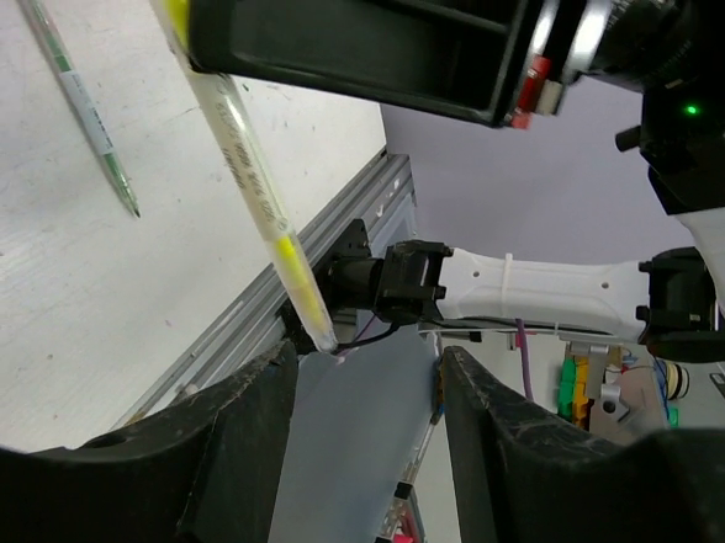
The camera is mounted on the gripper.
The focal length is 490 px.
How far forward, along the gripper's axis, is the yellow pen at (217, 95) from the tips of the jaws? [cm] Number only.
2.6

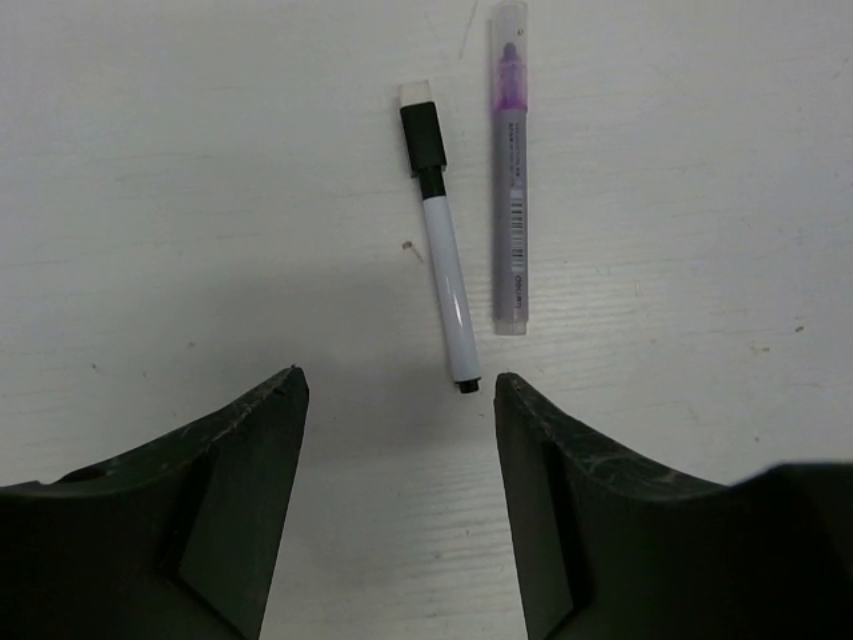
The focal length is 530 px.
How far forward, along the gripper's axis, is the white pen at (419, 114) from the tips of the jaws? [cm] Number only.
9.2

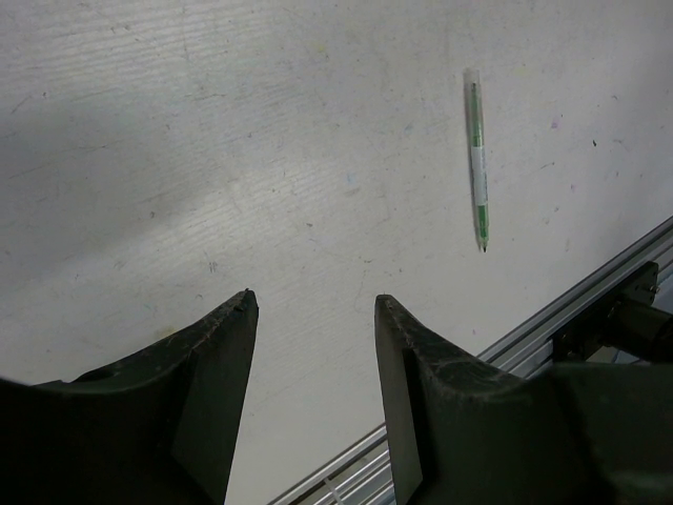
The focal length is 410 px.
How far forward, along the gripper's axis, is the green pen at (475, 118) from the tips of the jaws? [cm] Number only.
19.1

